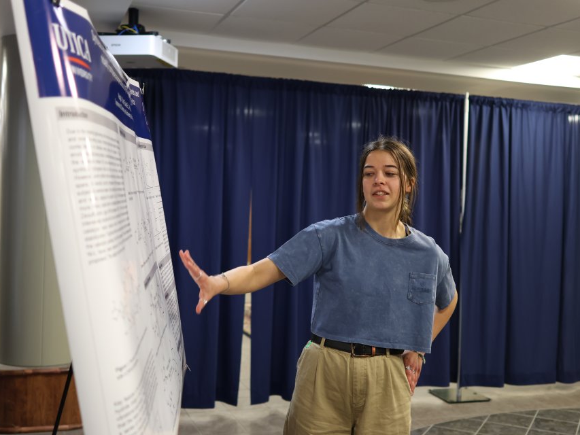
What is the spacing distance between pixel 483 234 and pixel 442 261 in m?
3.09

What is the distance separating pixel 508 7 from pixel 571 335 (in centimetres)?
302

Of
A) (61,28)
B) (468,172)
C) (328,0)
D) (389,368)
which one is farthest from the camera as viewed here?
(468,172)

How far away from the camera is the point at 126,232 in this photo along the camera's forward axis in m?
1.08

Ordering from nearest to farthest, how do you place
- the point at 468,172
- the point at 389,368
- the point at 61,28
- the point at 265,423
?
1. the point at 61,28
2. the point at 389,368
3. the point at 265,423
4. the point at 468,172

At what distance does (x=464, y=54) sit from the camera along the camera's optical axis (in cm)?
483

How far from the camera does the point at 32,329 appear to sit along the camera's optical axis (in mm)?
3935

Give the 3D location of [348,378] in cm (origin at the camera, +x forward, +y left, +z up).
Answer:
(200, -19, -51)

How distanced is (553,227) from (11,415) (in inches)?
169

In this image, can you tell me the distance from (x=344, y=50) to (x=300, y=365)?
3317mm

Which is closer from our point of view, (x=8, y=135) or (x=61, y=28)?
(x=61, y=28)

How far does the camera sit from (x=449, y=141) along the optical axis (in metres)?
5.05

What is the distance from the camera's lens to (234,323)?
4.50 metres

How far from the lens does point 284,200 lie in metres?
4.68

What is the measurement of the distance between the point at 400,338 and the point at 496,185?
3391 mm

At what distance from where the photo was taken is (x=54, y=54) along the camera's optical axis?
859mm

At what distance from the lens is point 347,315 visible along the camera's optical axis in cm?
203

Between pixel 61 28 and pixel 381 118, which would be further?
pixel 381 118

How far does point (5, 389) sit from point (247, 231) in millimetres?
1851

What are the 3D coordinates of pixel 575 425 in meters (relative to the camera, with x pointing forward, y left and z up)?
(4.37, -1.99, -1.45)

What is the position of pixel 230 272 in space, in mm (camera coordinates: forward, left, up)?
(1880, 179, -163)

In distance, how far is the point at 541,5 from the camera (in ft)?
11.5

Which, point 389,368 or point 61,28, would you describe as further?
point 389,368
